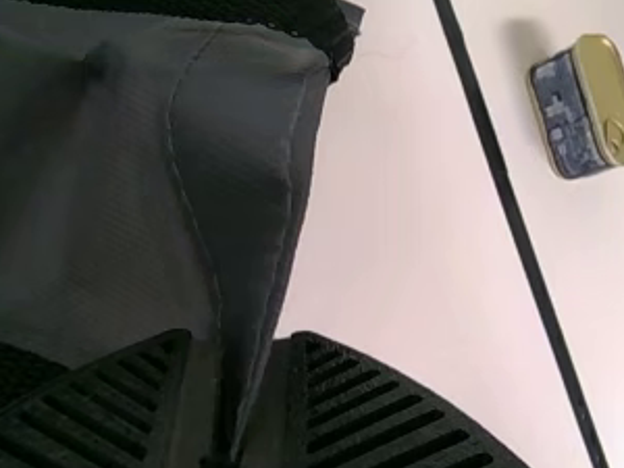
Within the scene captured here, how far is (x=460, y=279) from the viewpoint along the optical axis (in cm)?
53.5

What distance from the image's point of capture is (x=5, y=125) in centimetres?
30.2

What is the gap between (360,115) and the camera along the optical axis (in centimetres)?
51.6

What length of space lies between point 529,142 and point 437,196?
0.12 m

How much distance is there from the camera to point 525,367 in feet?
1.81

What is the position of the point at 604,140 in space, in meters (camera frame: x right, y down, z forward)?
(0.210, -0.067, 0.592)

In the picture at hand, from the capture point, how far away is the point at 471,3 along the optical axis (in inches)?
24.03

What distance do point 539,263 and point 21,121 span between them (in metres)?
0.40

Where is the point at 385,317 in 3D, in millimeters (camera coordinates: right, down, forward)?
(44, 50, 489)

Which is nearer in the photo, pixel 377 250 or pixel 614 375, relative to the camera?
pixel 377 250

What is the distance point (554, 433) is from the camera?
55.6 centimetres

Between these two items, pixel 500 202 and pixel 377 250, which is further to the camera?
pixel 500 202

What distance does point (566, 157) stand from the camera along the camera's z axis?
0.61m

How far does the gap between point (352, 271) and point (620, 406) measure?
0.27m

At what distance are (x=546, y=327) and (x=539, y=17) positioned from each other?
254mm

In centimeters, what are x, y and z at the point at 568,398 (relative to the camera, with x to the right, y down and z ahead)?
(18.3, 11.8, 57.6)

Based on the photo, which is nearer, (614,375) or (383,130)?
(383,130)

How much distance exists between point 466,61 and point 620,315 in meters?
0.23

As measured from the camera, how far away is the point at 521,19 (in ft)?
2.11

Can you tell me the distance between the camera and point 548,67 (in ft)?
2.00
